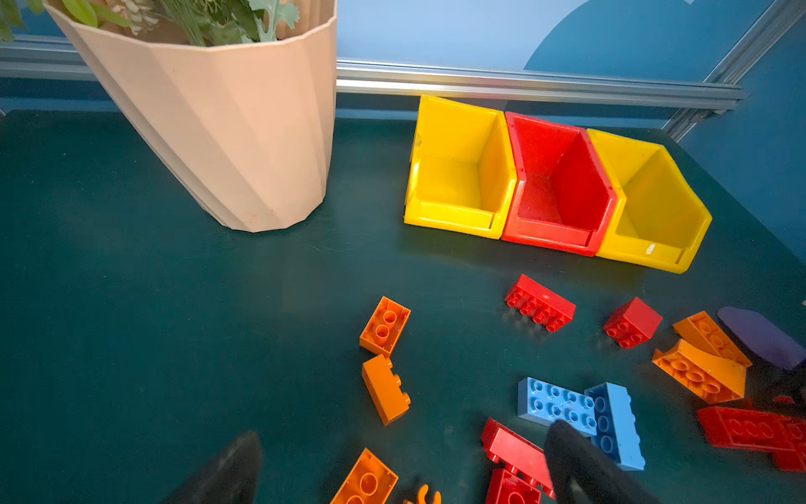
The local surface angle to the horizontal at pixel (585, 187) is 87°.
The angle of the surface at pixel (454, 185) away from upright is 89°.
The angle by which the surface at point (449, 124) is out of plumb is 6°.
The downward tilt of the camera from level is 51°.
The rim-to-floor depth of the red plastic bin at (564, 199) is 8 centimeters.
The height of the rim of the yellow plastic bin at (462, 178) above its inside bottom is 7 centimeters.
